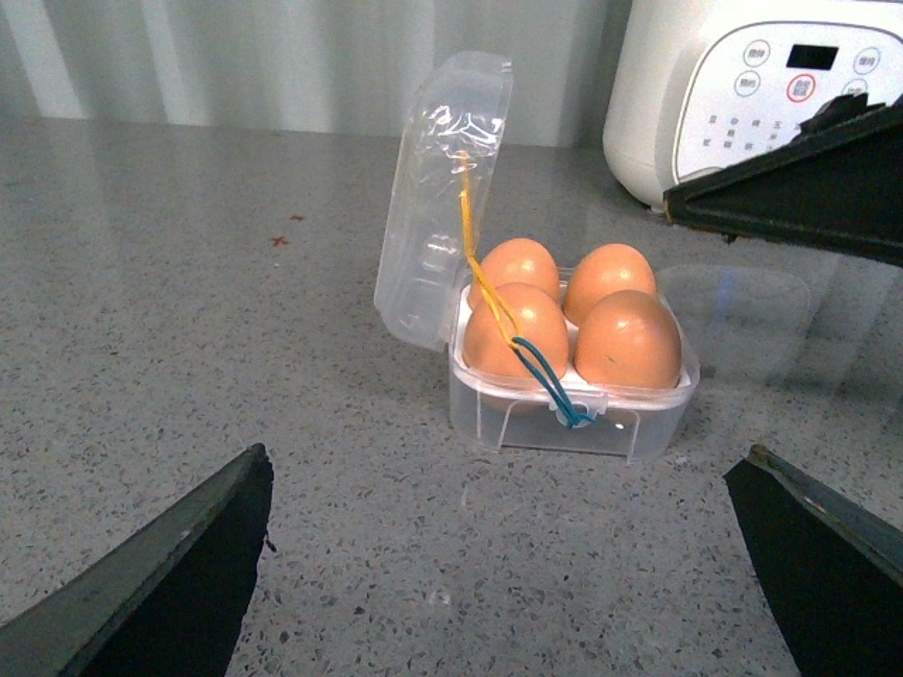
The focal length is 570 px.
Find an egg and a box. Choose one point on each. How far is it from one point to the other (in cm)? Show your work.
Egg: pixel (613, 267), depth ≈ 25.5 cm
Box: pixel (456, 120), depth ≈ 17.0 cm
Gap across the image ≈ 7.9 cm
Depth gap = 25.5 − 17.0 = 8.5 cm
Total distance = √(gap across the image² + depth gap²) = √(7.9² + 8.5²) = 11.6 cm
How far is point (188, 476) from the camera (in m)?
0.212
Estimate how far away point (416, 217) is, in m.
0.188
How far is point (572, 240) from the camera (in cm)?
43.4
